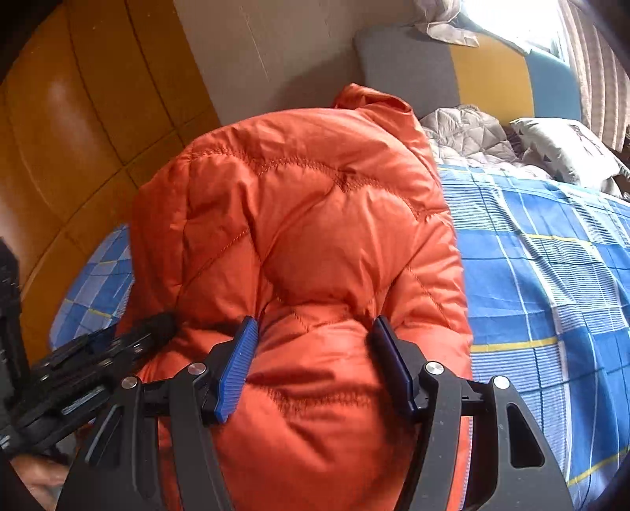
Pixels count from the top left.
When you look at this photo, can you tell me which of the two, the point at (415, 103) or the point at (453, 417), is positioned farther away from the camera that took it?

point at (415, 103)

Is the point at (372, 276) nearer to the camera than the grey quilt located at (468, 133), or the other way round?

point at (372, 276)

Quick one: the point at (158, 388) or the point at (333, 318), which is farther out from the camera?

point at (333, 318)

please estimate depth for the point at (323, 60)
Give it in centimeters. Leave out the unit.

91.8

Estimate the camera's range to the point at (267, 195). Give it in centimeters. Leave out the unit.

11.9

